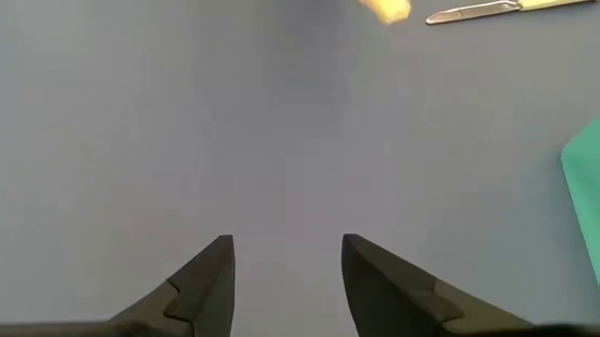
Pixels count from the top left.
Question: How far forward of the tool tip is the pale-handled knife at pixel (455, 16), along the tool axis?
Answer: 0.279 metres

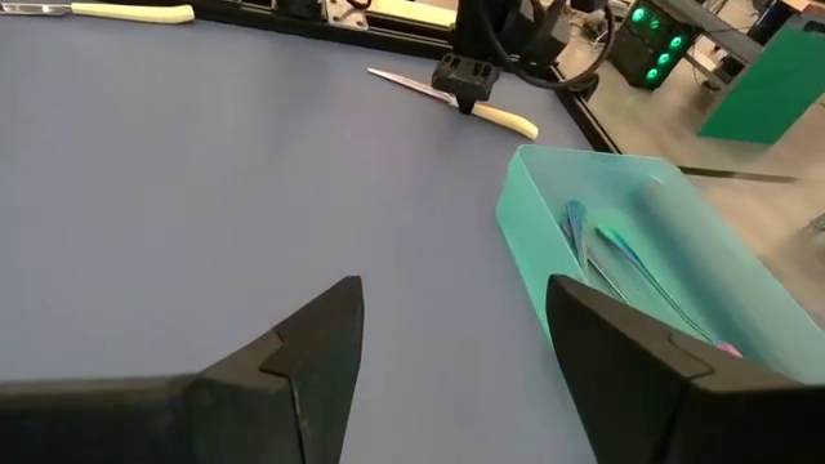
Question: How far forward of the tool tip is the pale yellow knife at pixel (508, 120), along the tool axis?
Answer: 0.413 metres

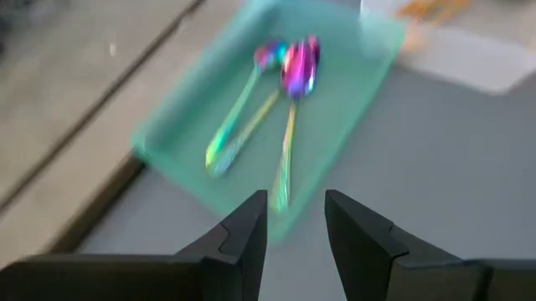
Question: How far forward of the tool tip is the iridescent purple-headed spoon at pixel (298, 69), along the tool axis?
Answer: 0.240 metres

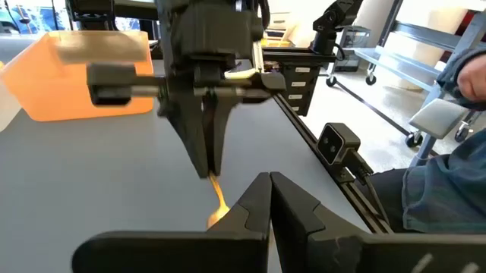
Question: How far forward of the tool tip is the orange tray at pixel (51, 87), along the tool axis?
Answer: 0.236 metres

